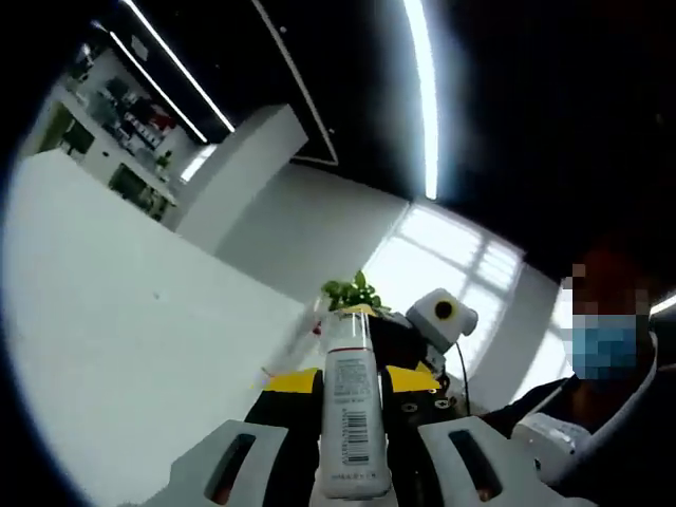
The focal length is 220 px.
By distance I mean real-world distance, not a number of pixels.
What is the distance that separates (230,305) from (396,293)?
219.0cm

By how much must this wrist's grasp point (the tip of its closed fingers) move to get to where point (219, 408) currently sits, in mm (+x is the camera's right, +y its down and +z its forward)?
(-154, 120, 72)

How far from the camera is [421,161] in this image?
8.013 ft

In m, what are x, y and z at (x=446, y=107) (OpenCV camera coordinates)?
(0.928, -1.528, 1.590)

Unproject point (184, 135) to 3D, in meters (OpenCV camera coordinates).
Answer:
(-3.706, -2.946, 3.337)

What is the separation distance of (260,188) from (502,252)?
10.754 feet

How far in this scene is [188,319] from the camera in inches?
12.86

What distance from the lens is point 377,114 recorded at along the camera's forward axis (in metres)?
2.134

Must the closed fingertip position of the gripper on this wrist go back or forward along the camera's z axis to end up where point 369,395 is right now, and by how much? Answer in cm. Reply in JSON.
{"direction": "back", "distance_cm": 3.5}

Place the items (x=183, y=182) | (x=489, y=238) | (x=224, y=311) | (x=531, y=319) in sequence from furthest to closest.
(x=183, y=182) → (x=489, y=238) → (x=531, y=319) → (x=224, y=311)

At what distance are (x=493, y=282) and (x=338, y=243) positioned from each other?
206.2 cm

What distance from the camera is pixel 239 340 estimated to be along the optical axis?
0.418 m

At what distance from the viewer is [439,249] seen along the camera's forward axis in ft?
8.599

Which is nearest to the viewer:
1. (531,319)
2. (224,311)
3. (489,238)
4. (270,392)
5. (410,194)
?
(270,392)

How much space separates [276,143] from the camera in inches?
99.72

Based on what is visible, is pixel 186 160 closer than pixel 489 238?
No

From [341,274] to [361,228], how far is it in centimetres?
68.2

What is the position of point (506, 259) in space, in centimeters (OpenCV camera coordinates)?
(197.4, -9.5, 231.2)

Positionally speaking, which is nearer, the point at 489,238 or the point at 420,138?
the point at 420,138

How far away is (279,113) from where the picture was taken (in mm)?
2299

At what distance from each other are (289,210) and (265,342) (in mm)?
3236

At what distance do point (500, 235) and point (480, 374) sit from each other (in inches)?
69.35

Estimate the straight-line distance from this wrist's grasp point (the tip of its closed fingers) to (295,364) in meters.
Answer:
0.320

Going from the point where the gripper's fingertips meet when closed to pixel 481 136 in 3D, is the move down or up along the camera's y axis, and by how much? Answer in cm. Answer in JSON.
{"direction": "up", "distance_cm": 133.1}

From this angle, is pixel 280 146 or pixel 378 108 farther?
pixel 280 146

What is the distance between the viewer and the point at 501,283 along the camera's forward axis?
223.4 cm

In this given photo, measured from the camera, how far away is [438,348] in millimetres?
252
